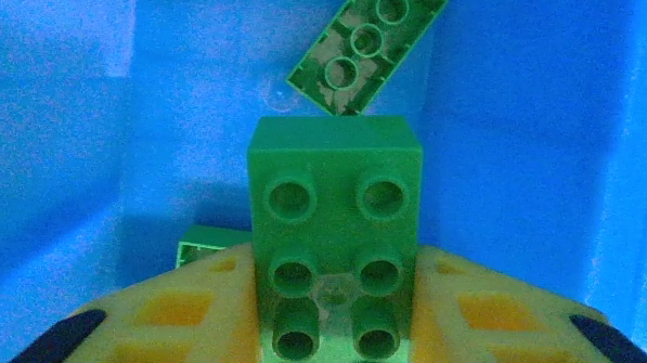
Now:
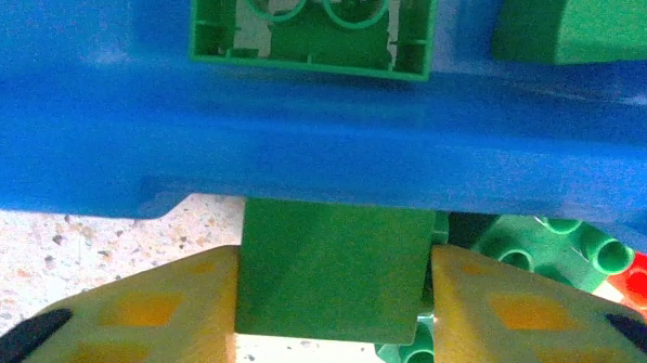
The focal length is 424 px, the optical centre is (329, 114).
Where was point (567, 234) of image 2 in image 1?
out of view
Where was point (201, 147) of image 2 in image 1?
out of view
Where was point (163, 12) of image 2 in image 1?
[138, 267]
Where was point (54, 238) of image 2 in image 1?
out of view
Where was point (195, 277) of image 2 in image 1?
on the gripper
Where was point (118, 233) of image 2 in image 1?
out of view
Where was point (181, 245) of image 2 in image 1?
out of view
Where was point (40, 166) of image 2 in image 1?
out of view
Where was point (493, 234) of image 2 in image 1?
out of view
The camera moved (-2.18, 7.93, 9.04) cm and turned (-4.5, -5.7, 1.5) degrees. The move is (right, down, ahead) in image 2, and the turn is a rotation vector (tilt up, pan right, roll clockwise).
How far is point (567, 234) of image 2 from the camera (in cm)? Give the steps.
In image 1: out of view, so can't triangulate
Depth by eye ~ 9.7 cm
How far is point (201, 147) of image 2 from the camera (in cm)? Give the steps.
In image 1: out of view, so can't triangulate
Depth by eye ~ 5.7 cm
